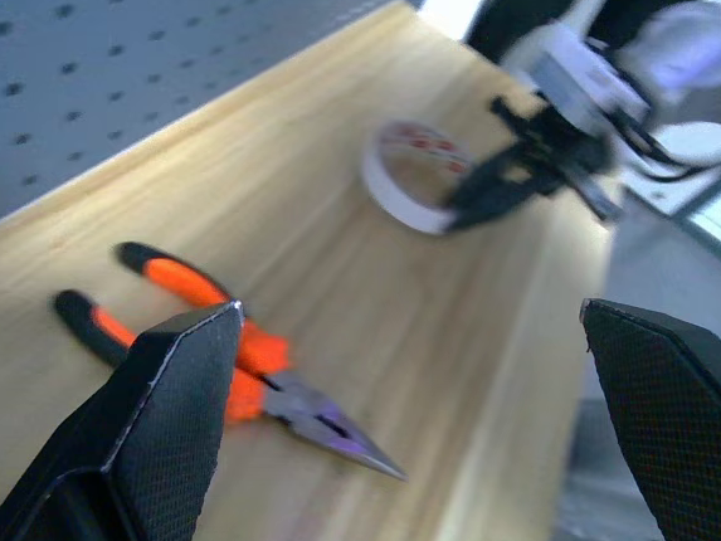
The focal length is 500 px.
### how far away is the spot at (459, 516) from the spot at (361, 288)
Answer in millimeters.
124

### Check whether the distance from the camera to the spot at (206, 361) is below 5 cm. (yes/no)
No.

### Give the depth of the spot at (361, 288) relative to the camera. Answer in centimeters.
27.6

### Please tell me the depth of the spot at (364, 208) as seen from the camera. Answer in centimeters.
31.2

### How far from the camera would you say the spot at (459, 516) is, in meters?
0.225

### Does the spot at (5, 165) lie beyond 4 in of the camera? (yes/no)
Yes.

